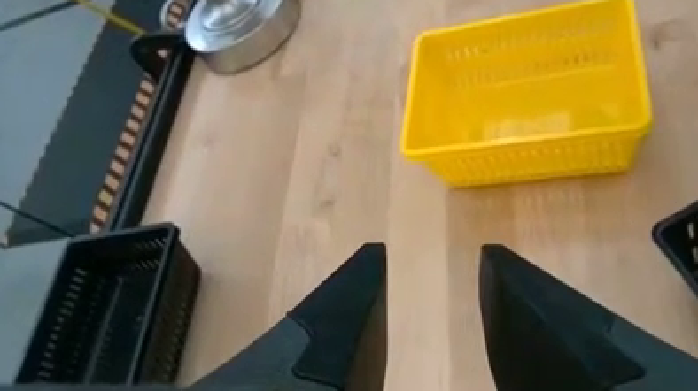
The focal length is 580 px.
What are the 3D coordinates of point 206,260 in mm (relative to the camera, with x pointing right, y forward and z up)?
(-119, 491, -55)

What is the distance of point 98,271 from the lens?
1.620 feet

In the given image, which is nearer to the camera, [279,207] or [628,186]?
[628,186]

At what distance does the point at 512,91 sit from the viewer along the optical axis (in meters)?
0.432

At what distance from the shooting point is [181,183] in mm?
559

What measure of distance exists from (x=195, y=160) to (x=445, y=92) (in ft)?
0.867

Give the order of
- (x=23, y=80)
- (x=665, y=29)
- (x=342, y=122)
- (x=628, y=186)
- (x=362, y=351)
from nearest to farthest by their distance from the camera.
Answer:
(x=362, y=351) → (x=628, y=186) → (x=665, y=29) → (x=342, y=122) → (x=23, y=80)

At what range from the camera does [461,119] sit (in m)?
0.439

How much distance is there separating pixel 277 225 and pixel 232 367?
0.414 m

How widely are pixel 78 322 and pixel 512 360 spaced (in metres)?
0.462

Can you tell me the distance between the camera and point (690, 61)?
38.8 cm

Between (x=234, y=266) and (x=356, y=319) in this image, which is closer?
(x=356, y=319)

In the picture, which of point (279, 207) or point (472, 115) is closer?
point (472, 115)

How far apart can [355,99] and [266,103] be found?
100mm

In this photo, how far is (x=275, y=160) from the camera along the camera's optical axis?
51.9 cm

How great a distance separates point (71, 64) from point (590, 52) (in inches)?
109.23

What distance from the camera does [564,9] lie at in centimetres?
37.8

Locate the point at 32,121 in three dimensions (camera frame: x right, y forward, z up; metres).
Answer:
(-1.376, 2.569, 0.327)

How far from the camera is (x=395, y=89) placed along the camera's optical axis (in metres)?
0.500

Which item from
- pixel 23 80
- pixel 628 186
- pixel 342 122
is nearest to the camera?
pixel 628 186

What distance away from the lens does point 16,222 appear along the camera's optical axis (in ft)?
7.245

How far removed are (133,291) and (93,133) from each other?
79.00 inches

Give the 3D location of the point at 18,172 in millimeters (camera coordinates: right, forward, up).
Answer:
(-1332, 2390, 95)
